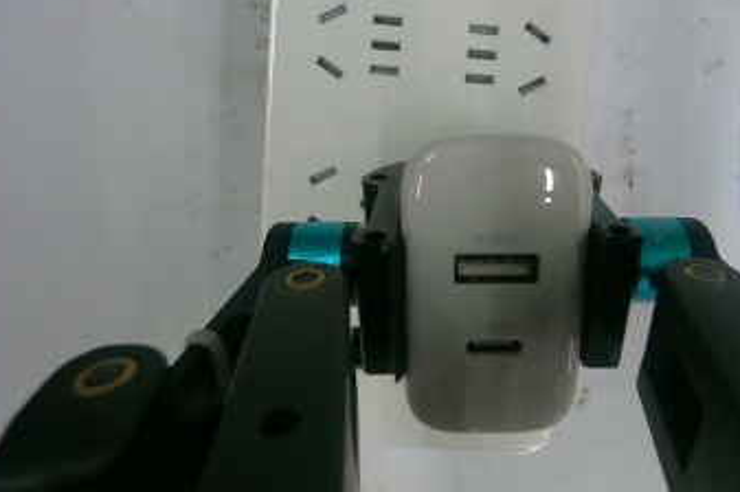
Query: Quick check: width of the white charger? Roughly is fine.
Result: roughly 3 centimetres
Query: Can u tell how long the white charger is
Roughly is fine.
Result: close to 6 centimetres
